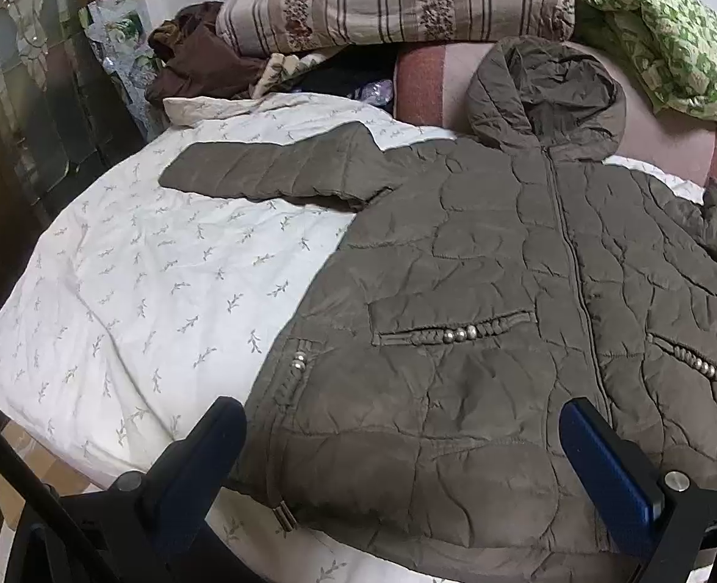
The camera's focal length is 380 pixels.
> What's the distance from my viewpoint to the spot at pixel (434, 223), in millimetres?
about 403 mm
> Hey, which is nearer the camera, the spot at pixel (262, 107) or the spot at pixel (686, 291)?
the spot at pixel (686, 291)
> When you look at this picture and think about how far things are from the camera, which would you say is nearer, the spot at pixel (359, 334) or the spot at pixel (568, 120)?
the spot at pixel (359, 334)
